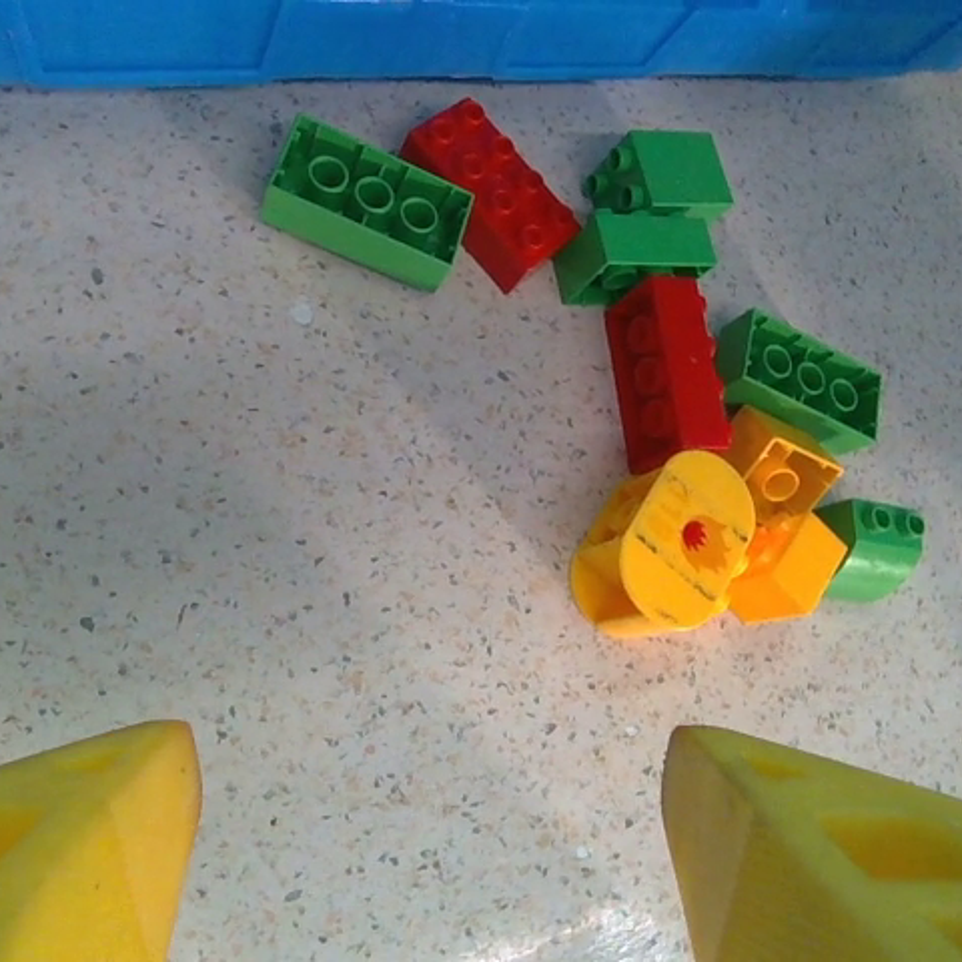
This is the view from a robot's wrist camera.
Across and up/down, how far is the green brick seen at (341, 195) from where the TCP is pointing? Use cm. Number only. Use signs: + is right and down.

[-3.0, -4.0]

Along the approach direction, how far must the gripper still advance to reach the green brick seen at (341, 195)? Use cm. Number only.

19.8

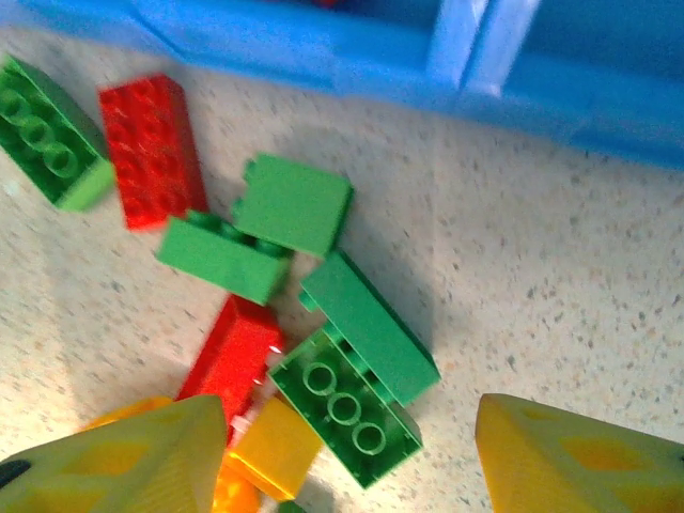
Across and up/down, how far is the red lego seen at (148, 130) from where the TCP is pointing? Use cm. Number only. Count right and down as positive.

[-8.4, -4.4]

Along the approach direction, how far must the gripper still advance to reach the green brick seen at (203, 246)? Use cm. Number only.

8.3

